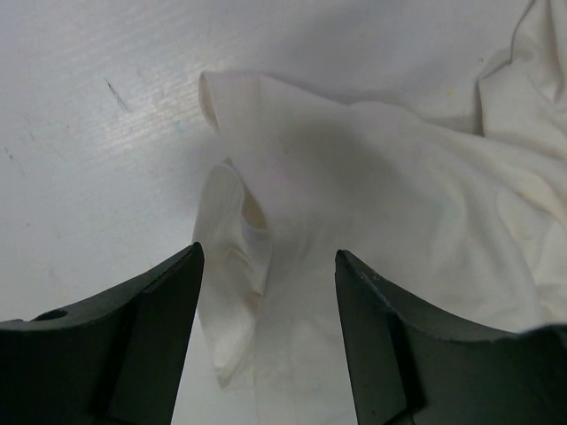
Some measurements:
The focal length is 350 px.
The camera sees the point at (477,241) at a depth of 6.3 in.
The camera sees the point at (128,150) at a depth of 7.1 in.
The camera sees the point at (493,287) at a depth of 6.4 in.
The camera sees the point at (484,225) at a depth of 6.2 in.
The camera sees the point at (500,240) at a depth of 6.2 in.
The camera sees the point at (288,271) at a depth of 7.0 in.
